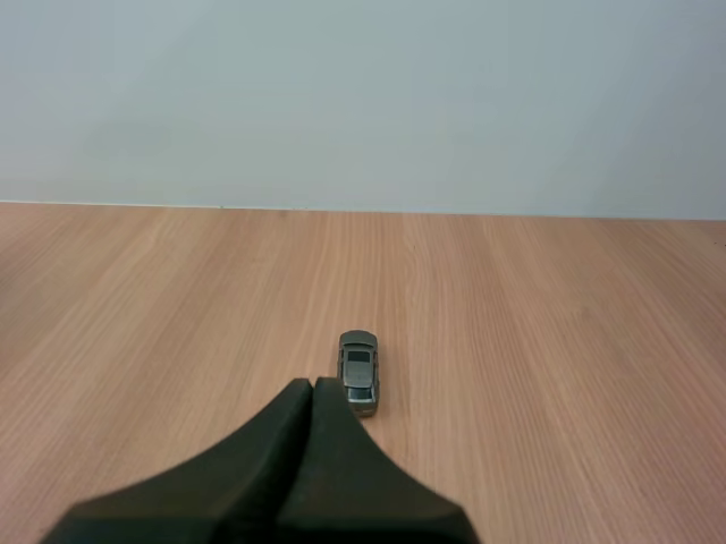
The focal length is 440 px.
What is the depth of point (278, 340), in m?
0.320
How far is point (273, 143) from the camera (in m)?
0.450
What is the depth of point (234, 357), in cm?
30.6
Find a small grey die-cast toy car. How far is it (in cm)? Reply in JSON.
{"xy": [356, 351], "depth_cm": 28.0}
